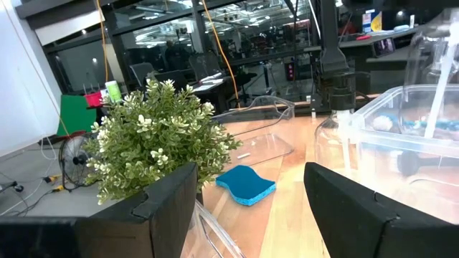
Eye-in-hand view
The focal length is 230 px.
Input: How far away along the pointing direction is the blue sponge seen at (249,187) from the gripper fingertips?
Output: 10.1 in
